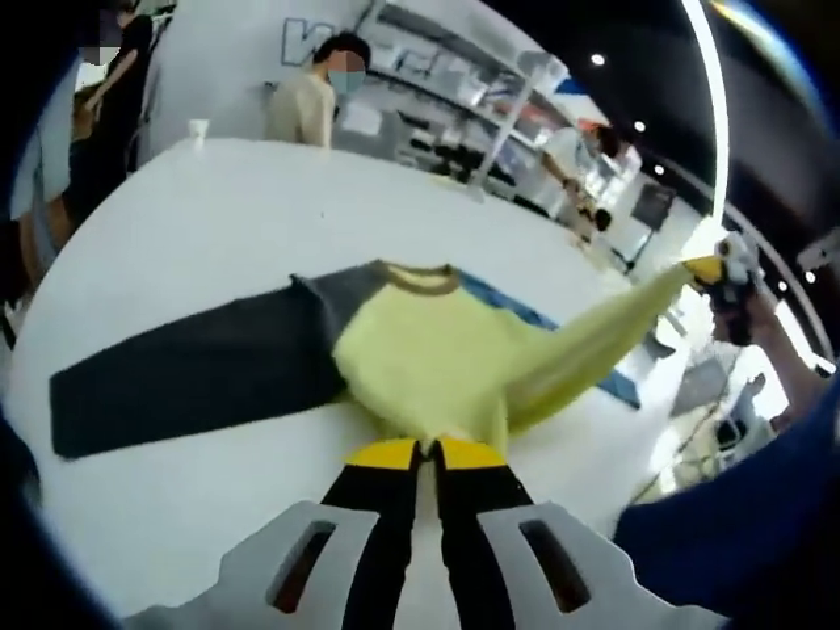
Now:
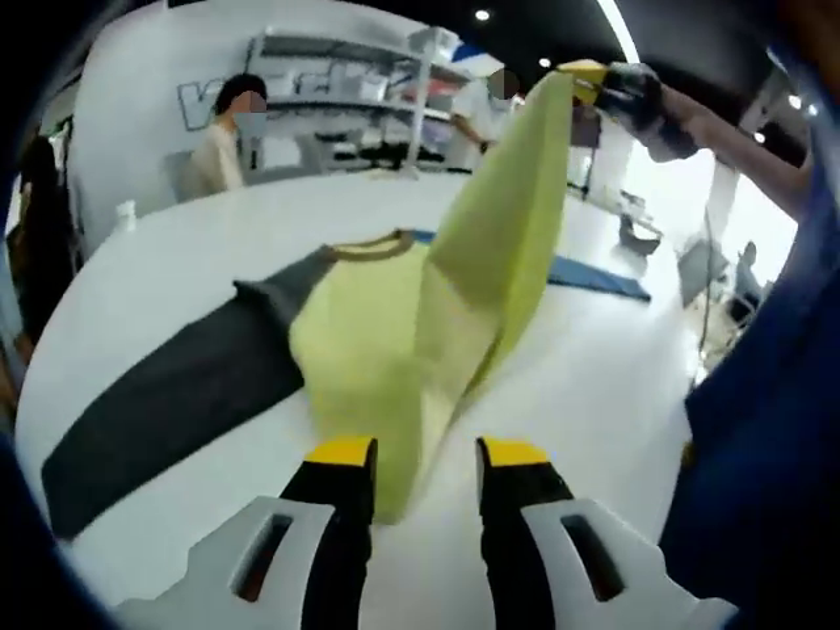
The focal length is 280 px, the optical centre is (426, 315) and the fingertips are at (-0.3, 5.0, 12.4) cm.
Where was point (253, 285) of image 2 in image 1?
[308, 283]
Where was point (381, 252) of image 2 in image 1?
[428, 287]
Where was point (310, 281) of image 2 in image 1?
[359, 297]
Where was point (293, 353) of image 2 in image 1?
[331, 369]
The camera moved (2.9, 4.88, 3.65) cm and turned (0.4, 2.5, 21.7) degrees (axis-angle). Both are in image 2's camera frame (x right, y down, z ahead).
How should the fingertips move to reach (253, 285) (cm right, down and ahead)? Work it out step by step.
Match in image 1: (308, 283)
Lens distortion: too large to triangulate
Estimated depth ≈ 23.4 cm
Right of the camera ≈ -16.8 cm
Down from the camera ≈ -2.9 cm
From the fingertips = (right, down, depth) - fingertips = (-16.8, -2.9, 23.4) - (-0.3, 5.0, 12.4) = (-16.5, -7.9, 11.0) cm
Between the fingers? no
